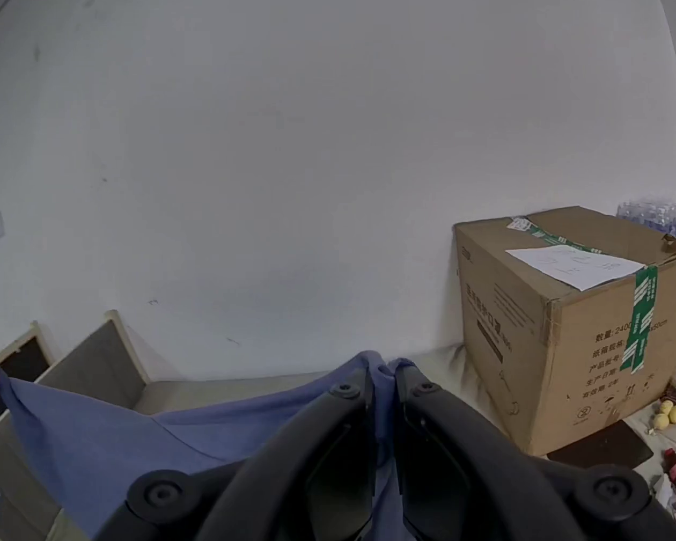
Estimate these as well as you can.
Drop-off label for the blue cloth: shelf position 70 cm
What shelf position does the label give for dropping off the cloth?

The label gives a shelf position of 70 cm.

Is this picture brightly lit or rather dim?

It's rather dim, with soft, greyish light across the wall.

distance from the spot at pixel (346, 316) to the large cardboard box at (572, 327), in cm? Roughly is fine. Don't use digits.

Seventy-eight centimetres

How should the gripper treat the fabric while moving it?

Pull gently, avoid snagging

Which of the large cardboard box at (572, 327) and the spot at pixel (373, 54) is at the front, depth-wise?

The large cardboard box at (572, 327)

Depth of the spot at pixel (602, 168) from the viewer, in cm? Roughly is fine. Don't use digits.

Eighty-nine centimetres

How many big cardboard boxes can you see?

One

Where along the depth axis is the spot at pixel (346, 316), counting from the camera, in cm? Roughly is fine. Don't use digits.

One hundred twelve centimetres

